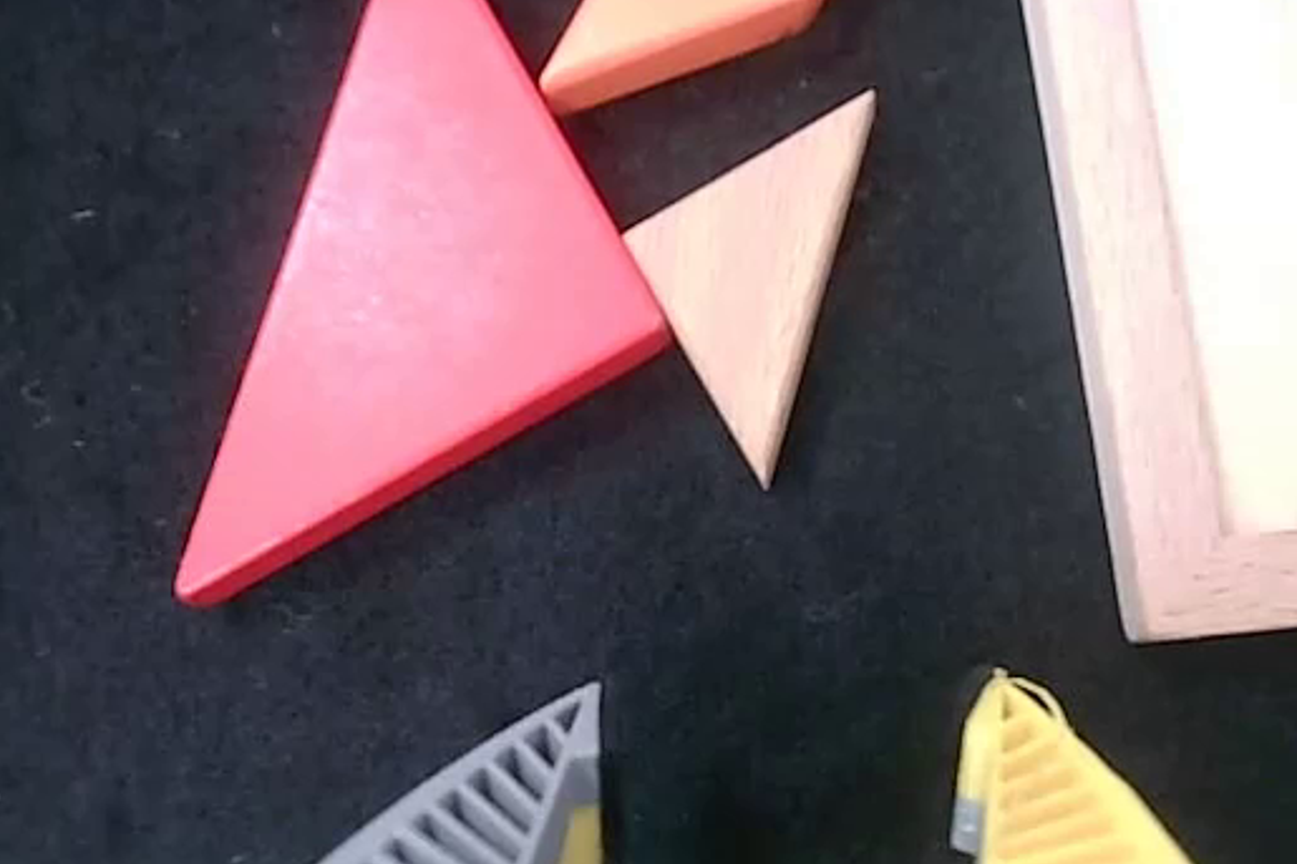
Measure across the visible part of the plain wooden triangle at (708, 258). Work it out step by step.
Physical size ≈ 2.5 cm
Opposite edges: (625, 235), (823, 291)
Size in pixels = √((823 - 625)² + (291 - 235)²) = 206 px
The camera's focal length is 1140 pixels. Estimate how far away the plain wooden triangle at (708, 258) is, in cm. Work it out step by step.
Distance = focal length · physical size / size in pixels = 1140 · 2.5 / 206 = 13.8 cm
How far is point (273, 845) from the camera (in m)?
0.140
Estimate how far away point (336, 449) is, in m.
0.139
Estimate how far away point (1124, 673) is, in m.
0.131
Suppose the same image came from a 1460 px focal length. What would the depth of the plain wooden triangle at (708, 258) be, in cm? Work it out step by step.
Distance = focal length · physical size / size in pixels = 1460 · 2.5 / 206 = 17.7 cm
